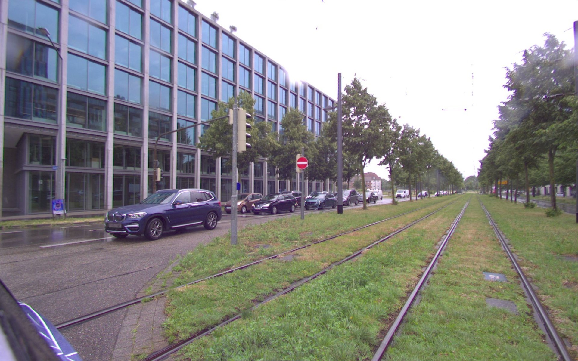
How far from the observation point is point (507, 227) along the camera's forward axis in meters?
13.0

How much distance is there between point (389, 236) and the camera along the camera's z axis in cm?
1040

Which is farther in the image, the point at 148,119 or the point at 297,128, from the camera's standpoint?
the point at 297,128

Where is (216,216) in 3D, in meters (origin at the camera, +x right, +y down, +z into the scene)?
(-2.88, 1.53, 12.67)

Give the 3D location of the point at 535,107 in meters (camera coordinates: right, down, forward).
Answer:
(14.08, -3.94, 16.89)

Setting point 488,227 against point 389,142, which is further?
point 389,142

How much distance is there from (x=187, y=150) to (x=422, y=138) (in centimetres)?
3646

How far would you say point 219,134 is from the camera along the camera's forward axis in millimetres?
27243

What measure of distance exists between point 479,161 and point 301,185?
1450 inches

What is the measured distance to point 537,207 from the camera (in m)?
25.1

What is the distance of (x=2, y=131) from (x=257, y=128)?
2033 centimetres

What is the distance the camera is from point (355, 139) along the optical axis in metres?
22.1

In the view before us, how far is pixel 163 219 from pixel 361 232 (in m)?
7.23

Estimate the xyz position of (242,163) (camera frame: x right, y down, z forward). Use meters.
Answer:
(-4.07, -1.45, 28.85)

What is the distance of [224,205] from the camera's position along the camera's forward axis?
13.2 metres

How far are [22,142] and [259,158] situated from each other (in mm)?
22609

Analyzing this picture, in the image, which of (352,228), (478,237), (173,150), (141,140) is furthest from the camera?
(173,150)

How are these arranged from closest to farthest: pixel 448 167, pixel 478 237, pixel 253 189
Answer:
1. pixel 478 237
2. pixel 253 189
3. pixel 448 167

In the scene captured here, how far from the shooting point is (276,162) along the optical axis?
3605 cm

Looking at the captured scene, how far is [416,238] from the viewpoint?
976 cm

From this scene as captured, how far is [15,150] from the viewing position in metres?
35.5

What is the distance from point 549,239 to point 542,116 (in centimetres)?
1100
